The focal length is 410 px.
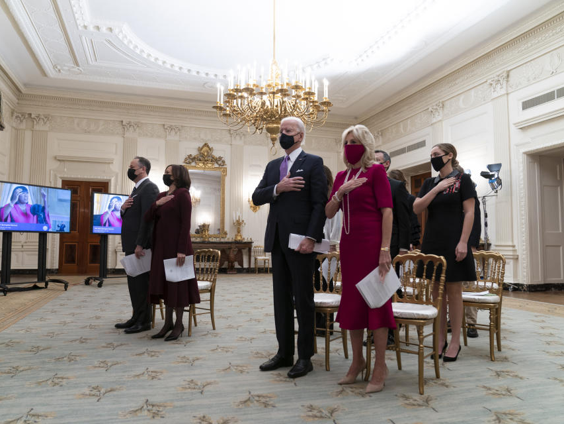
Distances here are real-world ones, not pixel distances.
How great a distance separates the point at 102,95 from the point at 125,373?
30.1ft

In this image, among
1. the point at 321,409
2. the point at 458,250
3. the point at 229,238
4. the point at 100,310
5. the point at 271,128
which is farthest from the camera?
the point at 229,238

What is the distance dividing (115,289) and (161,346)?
4301 mm

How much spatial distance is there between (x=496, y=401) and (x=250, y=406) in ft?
4.19

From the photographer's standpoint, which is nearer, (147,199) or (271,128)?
(147,199)

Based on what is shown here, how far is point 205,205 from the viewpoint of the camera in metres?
10.7

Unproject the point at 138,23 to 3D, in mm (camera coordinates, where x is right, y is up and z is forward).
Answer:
(-2510, 3288, 7071)

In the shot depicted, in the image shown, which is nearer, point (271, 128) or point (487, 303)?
point (487, 303)

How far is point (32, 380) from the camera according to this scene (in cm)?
238

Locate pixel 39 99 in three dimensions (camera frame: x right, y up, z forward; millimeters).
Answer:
(-5893, 2720, 9773)

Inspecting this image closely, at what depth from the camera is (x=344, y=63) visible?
860cm

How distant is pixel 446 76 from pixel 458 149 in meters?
1.56

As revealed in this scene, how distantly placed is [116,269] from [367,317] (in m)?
9.10

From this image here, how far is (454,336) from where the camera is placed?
2887 mm

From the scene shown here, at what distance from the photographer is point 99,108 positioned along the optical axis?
1019 cm

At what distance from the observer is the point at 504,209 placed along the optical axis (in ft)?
23.6

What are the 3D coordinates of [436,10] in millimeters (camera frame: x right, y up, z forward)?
(2469, 3230, 6579)

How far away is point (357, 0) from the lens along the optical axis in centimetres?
644

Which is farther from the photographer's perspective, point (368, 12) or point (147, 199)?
point (368, 12)

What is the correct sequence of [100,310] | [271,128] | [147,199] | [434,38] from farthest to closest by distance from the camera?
[434,38] → [271,128] → [100,310] → [147,199]

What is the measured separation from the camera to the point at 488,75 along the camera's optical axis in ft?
25.1

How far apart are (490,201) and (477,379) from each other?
5.89 m

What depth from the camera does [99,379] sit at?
7.90ft
